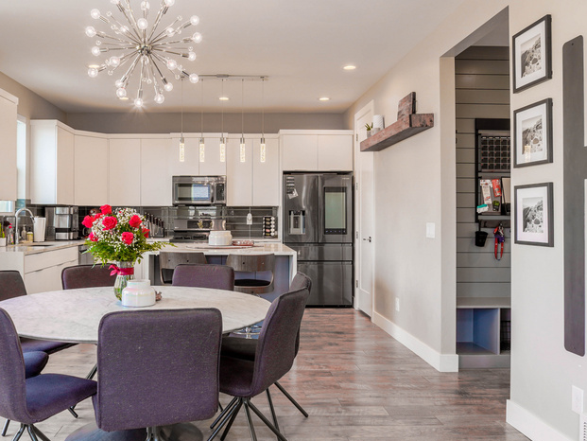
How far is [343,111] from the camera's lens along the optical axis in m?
6.71

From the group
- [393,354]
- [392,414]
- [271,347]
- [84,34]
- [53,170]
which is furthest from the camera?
[53,170]

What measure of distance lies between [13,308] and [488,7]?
3241 millimetres

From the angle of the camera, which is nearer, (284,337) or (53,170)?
(284,337)

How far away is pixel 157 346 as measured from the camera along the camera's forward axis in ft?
5.17

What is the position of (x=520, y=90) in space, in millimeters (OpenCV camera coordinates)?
(1224, -715, 2711)

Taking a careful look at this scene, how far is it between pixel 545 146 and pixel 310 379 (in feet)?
6.81

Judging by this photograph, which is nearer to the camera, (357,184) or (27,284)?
(27,284)

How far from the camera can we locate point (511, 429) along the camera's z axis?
9.02ft

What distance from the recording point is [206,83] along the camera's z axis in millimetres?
5048

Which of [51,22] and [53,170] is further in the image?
[53,170]

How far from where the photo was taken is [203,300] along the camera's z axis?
2462 millimetres

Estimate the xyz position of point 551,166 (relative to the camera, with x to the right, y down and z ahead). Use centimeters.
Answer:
(126, -27, 247)

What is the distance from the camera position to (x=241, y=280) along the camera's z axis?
4323 mm

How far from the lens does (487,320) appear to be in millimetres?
4030

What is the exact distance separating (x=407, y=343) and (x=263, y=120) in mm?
3727

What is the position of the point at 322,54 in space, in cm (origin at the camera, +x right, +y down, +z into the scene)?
(25, -150, 422)

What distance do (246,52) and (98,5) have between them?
1411 millimetres

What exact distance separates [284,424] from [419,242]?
6.58ft

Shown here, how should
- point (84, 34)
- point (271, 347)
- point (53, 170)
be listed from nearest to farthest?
point (271, 347) → point (84, 34) → point (53, 170)

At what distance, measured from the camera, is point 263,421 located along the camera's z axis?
95.2 inches

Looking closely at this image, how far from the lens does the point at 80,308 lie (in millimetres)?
2153

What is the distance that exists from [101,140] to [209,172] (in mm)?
1525
